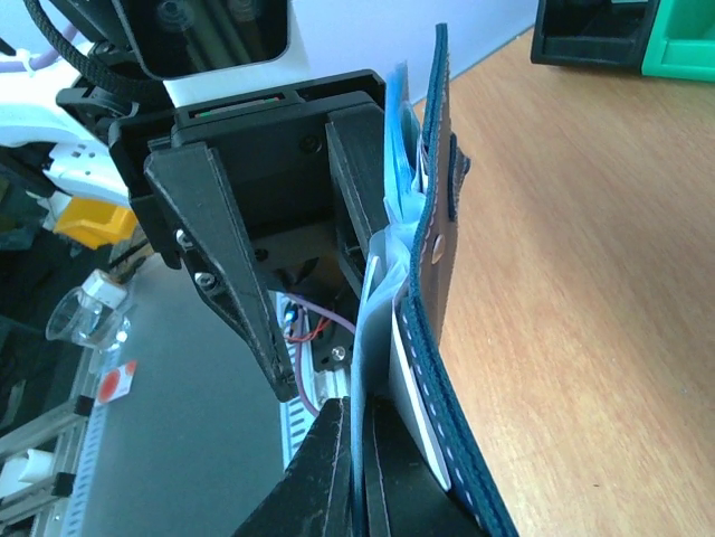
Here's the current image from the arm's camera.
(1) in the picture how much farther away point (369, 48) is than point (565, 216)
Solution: 9 in
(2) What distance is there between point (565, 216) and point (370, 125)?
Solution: 12 in
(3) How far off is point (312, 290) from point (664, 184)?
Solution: 13 in
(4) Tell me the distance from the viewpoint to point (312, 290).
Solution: 18 in
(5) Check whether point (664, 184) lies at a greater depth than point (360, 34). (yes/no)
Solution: no
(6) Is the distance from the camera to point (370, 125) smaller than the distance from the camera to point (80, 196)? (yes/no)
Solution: yes
